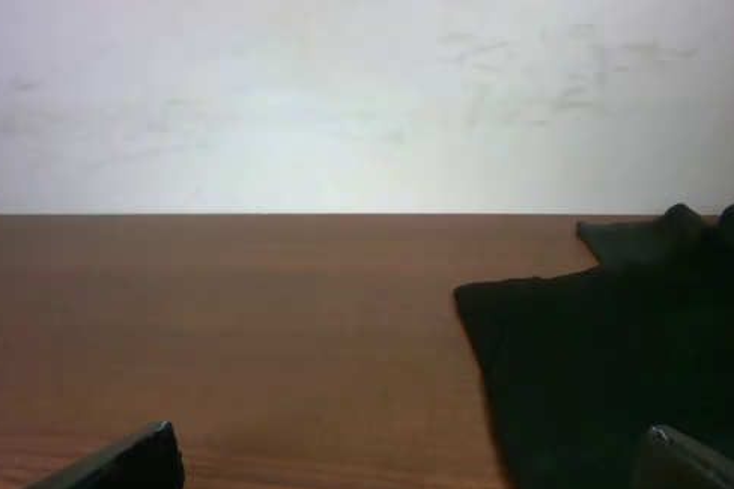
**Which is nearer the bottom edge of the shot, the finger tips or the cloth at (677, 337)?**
the finger tips

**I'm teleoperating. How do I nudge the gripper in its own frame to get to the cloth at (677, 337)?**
right 21.2 cm / down 13.8 cm / forward 25.7 cm

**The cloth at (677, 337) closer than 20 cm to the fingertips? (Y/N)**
N

